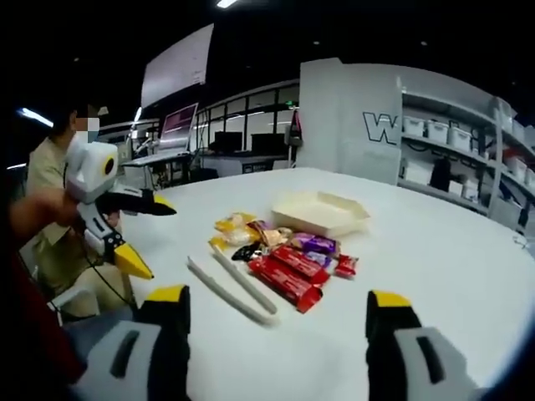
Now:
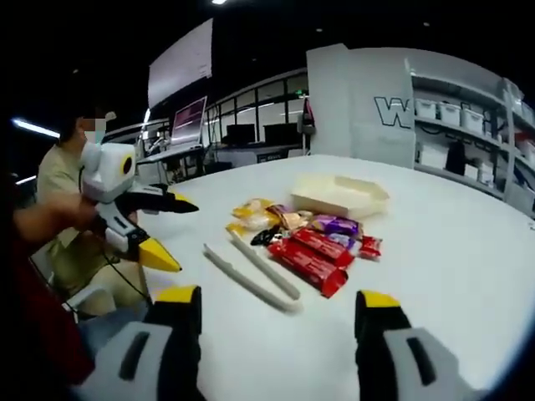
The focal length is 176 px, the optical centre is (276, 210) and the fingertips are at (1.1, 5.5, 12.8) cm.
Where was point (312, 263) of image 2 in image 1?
[288, 280]
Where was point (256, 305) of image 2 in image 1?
[236, 318]
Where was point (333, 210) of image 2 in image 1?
[312, 229]
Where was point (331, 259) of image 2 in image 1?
[307, 277]
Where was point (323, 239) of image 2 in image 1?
[301, 257]
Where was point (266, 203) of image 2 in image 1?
[248, 218]
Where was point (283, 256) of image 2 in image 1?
[262, 273]
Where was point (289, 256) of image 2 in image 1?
[268, 272]
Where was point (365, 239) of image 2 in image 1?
[342, 258]
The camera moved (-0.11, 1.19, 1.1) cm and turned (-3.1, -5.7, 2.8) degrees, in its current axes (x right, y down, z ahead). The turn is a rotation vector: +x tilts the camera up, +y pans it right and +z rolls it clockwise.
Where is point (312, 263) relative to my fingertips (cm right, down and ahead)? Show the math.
In image 1: (288, 280)
Lens distortion: small
Corrected for the turn = (288, 280) rotated by (3.1, 5.7, -2.8) degrees = (309, 269)
Parallax in y = 269 − 263 = 6 px, too small to triangulate
Depth ≈ 17.3 cm
Right of the camera ≈ 3.7 cm
Down from the camera ≈ 5.5 cm
From the fingertips = (right, down, depth) − fingertips = (3.7, 5.5, 17.3) − (1.1, 5.5, 12.8) = (2.6, 0.0, 4.5) cm
Between the fingers? no
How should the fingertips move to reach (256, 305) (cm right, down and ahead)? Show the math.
In image 1: (236, 318)
Lens distortion: too large to triangulate
Depth ≈ 14.2 cm
Right of the camera ≈ -1.9 cm
Down from the camera ≈ 8.7 cm
From the fingertips = (right, down, depth) − fingertips = (-1.9, 8.7, 14.2) − (1.1, 5.5, 12.8) = (-3.0, 3.2, 1.4) cm
Between the fingers? no
